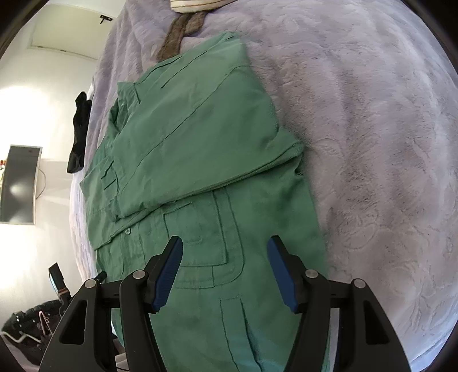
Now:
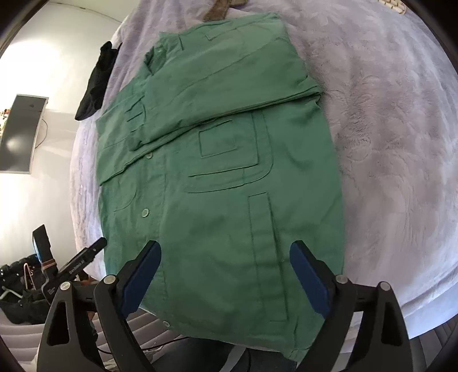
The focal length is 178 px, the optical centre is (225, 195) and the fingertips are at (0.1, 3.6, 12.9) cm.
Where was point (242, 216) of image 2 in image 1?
[216, 321]
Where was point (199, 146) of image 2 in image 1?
[166, 231]
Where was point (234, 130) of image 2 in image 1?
[196, 217]
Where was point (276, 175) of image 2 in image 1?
[249, 279]
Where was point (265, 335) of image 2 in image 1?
out of view
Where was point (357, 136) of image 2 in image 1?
[359, 211]
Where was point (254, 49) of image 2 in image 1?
[207, 94]
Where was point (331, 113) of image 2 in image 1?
[321, 181]
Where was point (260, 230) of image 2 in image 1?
[235, 339]
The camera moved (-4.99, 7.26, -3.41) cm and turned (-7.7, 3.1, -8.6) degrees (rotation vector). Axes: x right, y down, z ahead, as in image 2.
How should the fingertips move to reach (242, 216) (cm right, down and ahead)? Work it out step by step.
Same point in image 1: (216, 321)
Lens distortion: too large to triangulate
Depth ≈ 18.7 cm
Right of the camera = (x - centre x) · depth / focal length = (242 - 225) · 18.7 / 178 = 1.8 cm
Down from the camera = (y - centre y) · depth / focal length = (216 - 195) · 18.7 / 178 = 2.2 cm
Offset = (right, down, depth) - fingertips = (1.8, 2.2, 18.7) - (0.1, 3.6, 12.9) = (1.7, -1.4, 5.8) cm
Would closing now pinch that exact spot? no
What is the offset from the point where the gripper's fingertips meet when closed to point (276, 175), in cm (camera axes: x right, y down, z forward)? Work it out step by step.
Same point in image 1: (249, 279)
Lens distortion: too large to triangulate
Depth ≈ 17.6 cm
Right of the camera ≈ 5.2 cm
Down from the camera ≈ -2.0 cm
Offset = (right, down, depth) - fingertips = (5.2, -2.0, 17.6) - (0.1, 3.6, 12.9) = (5.1, -5.6, 4.7) cm
Would closing now pinch that exact spot? no
